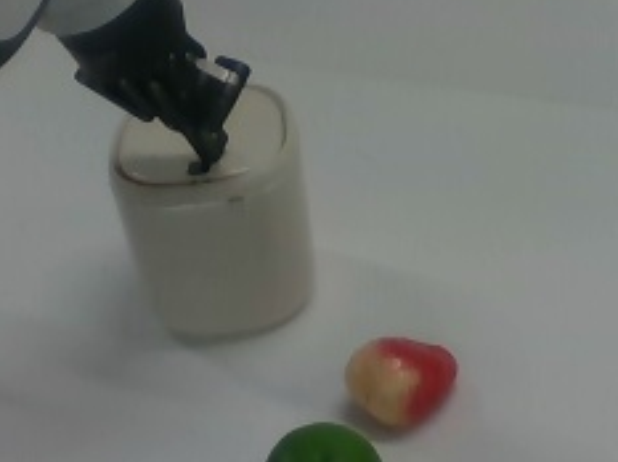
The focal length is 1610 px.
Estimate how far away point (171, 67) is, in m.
0.984
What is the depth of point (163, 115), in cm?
104.5
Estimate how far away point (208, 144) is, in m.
1.068
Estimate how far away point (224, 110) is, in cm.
100.3
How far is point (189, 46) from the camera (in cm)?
98.2
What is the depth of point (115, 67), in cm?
95.9
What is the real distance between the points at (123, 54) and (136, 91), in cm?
6.7
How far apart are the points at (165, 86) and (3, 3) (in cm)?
19.8
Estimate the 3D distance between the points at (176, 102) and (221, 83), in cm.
3.8
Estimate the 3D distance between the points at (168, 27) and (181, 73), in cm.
3.5
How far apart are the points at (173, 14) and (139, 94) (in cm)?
7.5
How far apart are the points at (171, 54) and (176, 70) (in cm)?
1.7
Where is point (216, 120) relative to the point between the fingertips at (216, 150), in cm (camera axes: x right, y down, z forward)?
0.5, -1.8, -6.8
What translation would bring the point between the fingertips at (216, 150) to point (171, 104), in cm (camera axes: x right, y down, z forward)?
-2.3, -2.8, -7.4
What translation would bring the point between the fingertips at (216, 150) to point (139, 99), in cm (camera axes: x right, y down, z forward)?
-4.5, -3.2, -6.2
